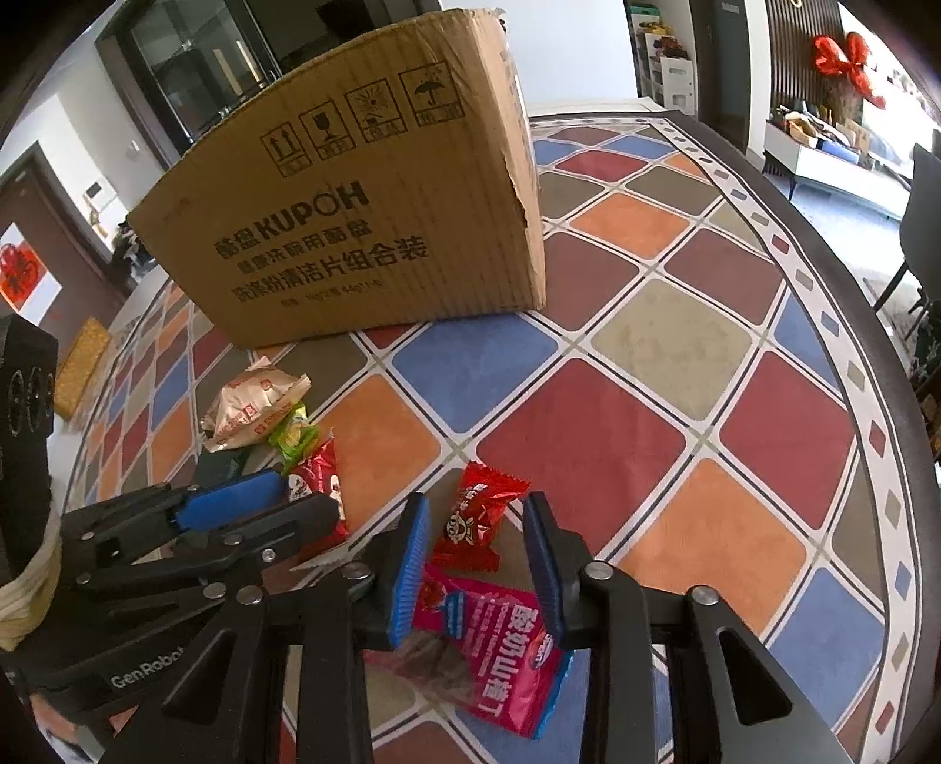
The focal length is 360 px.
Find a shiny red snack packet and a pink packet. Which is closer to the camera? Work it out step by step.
Shiny red snack packet: at (485, 492), depth ≈ 13.1 cm
Pink packet: at (481, 651), depth ≈ 9.9 cm
Depths: 9.9 < 13.1
Closer: pink packet
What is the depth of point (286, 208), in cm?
13.1
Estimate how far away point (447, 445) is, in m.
0.160
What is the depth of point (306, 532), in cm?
11.9
